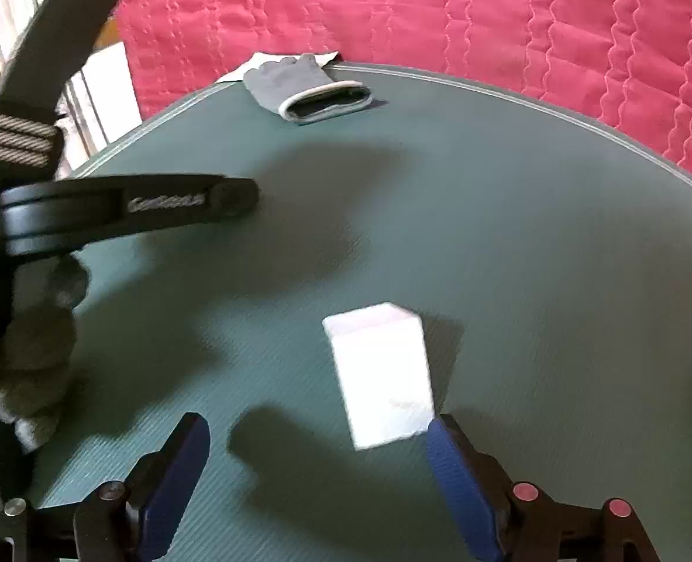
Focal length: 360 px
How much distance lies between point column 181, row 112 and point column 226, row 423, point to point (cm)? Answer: approx. 38.3 centimetres
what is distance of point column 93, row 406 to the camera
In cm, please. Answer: approx. 12.5 centimetres
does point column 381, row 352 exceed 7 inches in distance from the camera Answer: no
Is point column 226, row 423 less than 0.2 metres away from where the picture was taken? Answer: yes
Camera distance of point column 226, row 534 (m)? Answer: approx. 0.094 metres
